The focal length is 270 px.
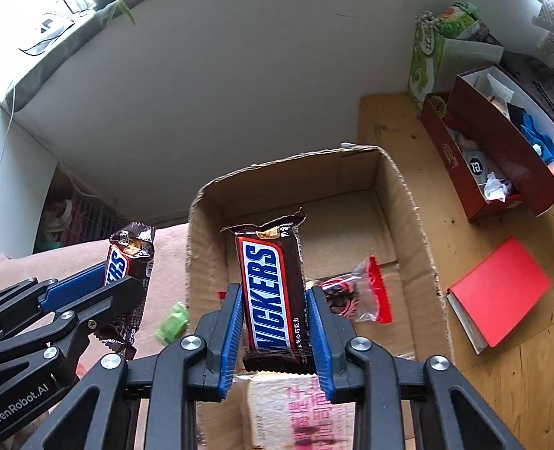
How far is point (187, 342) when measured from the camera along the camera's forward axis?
77 millimetres

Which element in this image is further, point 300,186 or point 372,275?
point 300,186

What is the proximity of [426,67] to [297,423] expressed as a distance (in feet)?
2.309

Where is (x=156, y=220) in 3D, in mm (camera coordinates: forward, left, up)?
(1149, 560, 21)

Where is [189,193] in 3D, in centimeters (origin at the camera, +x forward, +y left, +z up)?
(99.2, 33.9, 12.4)

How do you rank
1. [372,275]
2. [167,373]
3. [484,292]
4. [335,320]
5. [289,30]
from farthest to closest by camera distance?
[289,30] → [484,292] → [372,275] → [335,320] → [167,373]

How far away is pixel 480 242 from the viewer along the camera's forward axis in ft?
1.438

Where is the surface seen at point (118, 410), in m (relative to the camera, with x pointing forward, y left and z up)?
(0.049, 0.042, -0.050)

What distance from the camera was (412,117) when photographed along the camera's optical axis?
59.3cm

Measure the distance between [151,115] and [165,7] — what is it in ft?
1.039

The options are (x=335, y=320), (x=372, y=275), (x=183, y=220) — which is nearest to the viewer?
(x=335, y=320)

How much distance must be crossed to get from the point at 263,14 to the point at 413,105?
0.455 metres

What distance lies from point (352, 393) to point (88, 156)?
0.941 m

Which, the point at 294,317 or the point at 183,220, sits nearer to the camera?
the point at 294,317

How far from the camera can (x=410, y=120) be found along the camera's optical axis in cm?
59.0

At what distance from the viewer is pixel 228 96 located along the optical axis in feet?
2.030

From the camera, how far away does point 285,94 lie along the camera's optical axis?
2.090ft

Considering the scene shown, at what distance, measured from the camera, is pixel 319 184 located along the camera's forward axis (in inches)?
9.54

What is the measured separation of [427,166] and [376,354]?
581 mm

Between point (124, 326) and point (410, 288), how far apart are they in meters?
0.212

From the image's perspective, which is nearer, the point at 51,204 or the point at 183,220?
the point at 51,204

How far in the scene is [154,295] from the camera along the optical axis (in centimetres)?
26.3

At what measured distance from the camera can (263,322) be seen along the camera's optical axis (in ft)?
0.359
